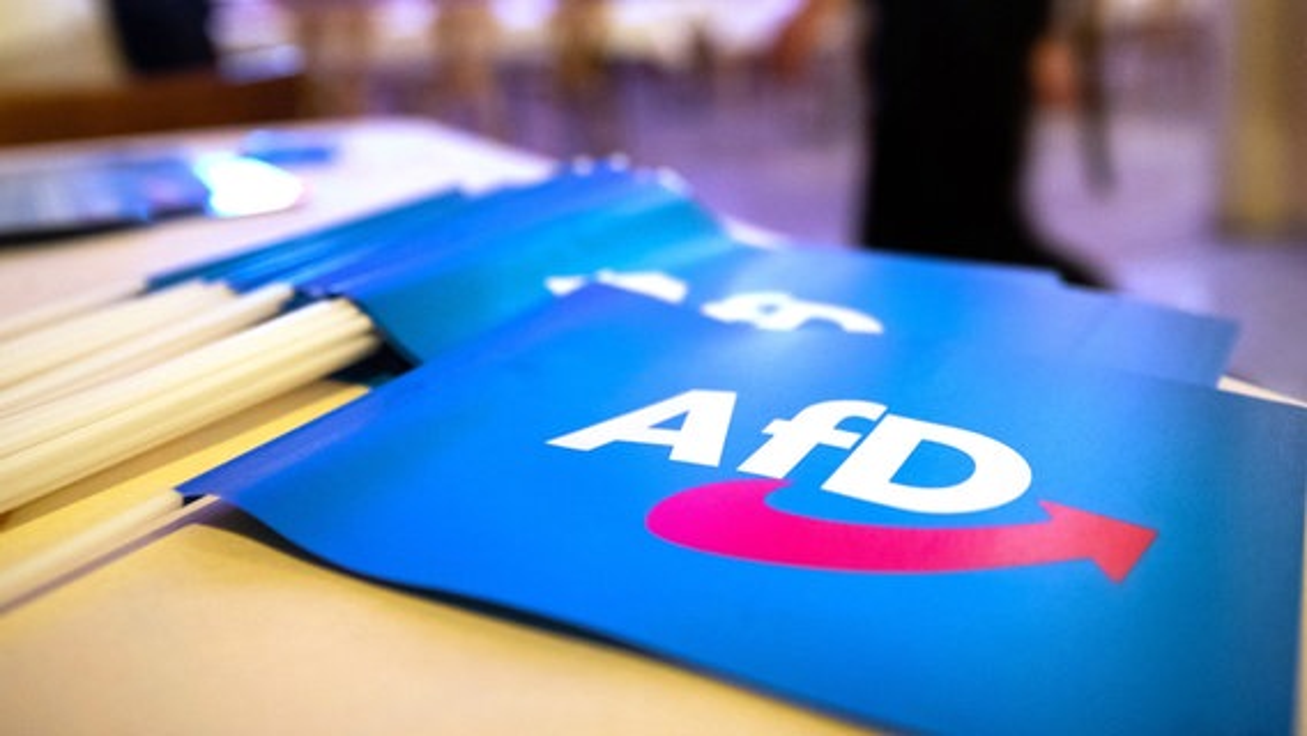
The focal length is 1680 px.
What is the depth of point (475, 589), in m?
0.30
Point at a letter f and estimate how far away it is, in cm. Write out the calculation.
Location: (808, 435)
Opposite edges: (739, 468), (882, 405)
Apparent size = √((882 - 739)² + (468 - 405)²) = 156 px
True size ≈ 3.2 cm
Distance from the camera = focal length · true size / apparent size = 1680 · 3.2 / 156 = 34.5 cm
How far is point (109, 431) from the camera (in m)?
0.35
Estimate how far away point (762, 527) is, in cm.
31.2
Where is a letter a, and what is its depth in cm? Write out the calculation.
Location: (652, 431)
Opposite edges: (548, 442), (730, 419)
Apparent size = √((730 - 548)² + (442 - 419)²) = 183 px
True size ≈ 3.8 cm
Distance from the camera = focal length · true size / apparent size = 1680 · 3.8 / 183 = 34.9 cm
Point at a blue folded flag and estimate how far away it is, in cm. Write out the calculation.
Location: (942, 309)
Opposite edges: (564, 263), (1232, 346)
Apparent size = √((1232 - 564)² + (346 - 263)²) = 673 px
True size ≈ 17.2 cm
Distance from the camera = focal length · true size / apparent size = 1680 · 17.2 / 673 = 42.9 cm
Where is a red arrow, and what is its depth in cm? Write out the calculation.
Location: (887, 543)
Opposite edges: (647, 520), (1144, 548)
Apparent size = √((1144 - 647)² + (548 - 520)²) = 498 px
True size ≈ 9.1 cm
Distance from the camera = focal length · true size / apparent size = 1680 · 9.1 / 498 = 30.7 cm
